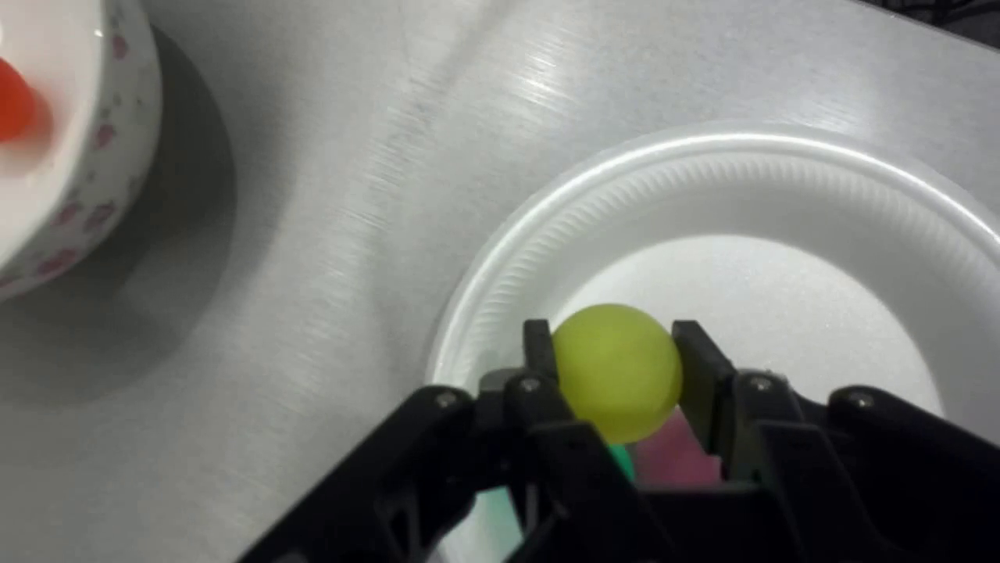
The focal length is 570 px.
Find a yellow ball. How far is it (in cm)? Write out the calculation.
Location: (616, 349)
Edge pixels: (609, 304), (631, 442)
Apparent size = √((631 − 609)² + (442 − 304)²) = 140 px
Physical size ≈ 3.9 cm
Depth = focal length × physical size ÷ apparent size = 570 × 3.9 ÷ 140 = 15.9 cm
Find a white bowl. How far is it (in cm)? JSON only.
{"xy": [78, 48], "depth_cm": 25.0}
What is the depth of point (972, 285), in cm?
19.2
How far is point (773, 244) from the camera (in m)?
0.216
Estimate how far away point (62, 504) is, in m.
0.252
